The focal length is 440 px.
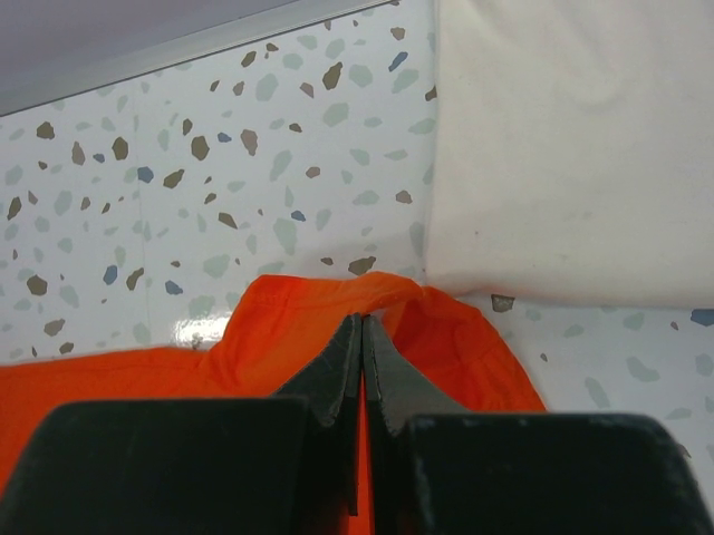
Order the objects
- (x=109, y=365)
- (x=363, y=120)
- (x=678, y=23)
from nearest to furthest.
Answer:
(x=678, y=23)
(x=363, y=120)
(x=109, y=365)

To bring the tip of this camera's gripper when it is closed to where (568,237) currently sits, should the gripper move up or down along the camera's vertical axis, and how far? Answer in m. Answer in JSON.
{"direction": "up", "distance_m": 0.035}

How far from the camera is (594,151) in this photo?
0.213m

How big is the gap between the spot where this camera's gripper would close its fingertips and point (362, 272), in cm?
14.1

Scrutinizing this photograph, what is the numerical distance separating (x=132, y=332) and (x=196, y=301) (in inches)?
2.33

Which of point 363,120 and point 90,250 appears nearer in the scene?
point 363,120

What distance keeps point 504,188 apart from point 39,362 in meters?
0.367

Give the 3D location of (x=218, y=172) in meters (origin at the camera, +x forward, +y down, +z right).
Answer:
(0.318, -0.074, -0.108)

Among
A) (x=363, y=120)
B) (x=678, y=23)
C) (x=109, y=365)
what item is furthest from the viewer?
(x=109, y=365)

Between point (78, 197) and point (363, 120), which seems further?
point (78, 197)

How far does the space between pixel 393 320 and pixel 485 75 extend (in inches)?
5.68

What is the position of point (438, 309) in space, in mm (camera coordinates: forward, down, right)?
(241, 19, 40)

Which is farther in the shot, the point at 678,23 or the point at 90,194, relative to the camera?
the point at 90,194

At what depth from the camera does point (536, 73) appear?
0.229 meters

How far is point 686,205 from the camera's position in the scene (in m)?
0.198

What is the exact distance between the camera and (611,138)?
211 millimetres

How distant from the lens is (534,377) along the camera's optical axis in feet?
0.856

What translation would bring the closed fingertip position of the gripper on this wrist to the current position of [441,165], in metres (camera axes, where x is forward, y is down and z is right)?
(0.091, -0.078, 0.043)

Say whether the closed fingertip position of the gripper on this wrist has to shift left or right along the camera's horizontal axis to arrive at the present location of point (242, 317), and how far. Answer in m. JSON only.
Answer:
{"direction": "left", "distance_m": 0.079}

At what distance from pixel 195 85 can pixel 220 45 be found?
0.035 meters

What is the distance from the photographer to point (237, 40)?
0.323 metres

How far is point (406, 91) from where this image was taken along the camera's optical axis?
0.954ft

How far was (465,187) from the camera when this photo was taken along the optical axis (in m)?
0.232

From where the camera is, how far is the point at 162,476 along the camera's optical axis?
0.030m

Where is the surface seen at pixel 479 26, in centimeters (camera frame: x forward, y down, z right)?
(24.5, -14.0, 6.4)

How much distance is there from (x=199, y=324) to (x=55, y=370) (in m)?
0.130

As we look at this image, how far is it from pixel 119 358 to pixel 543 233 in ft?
0.994
